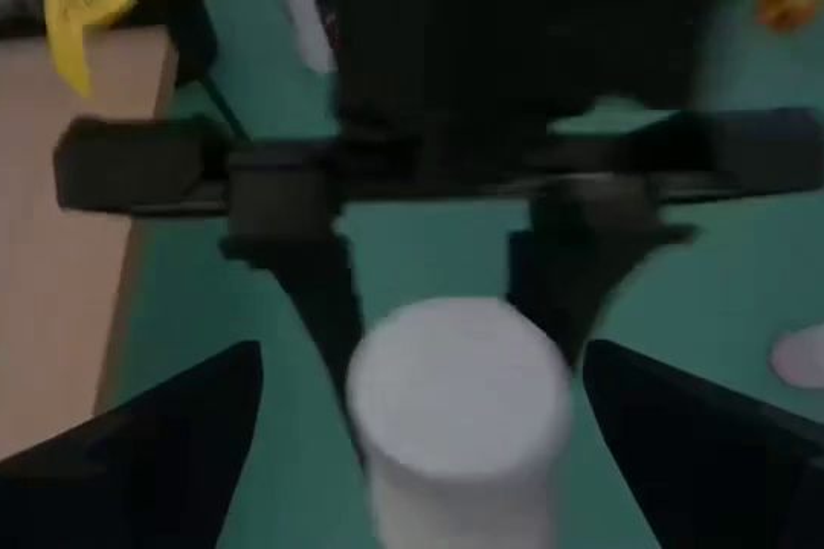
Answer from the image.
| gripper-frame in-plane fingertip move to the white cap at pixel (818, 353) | Right by 9.2 inches and down by 3.0 inches. |
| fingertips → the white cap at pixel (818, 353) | 11.2 inches. |
